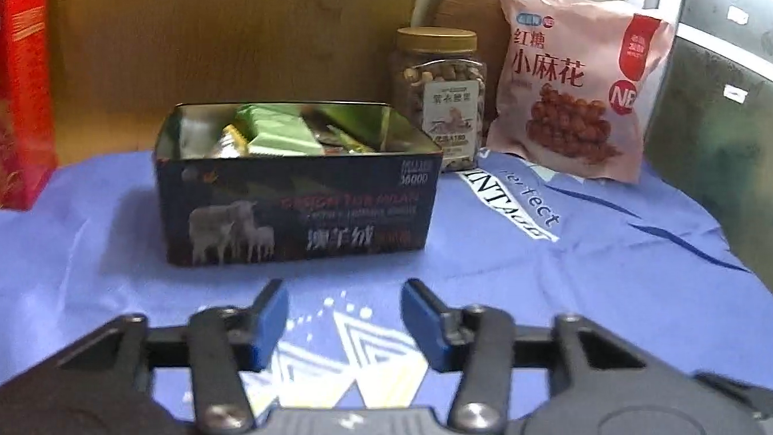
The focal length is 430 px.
<question>Sliding the camera sideways to centre the blue cloth @ (569,289), which way should it move, right or left?</question>
<answer>right</answer>
<question>Suppose you trimmed away the right half of the picture. Would most of the pink snack bag @ (578,94) remain?</question>
<answer>no</answer>
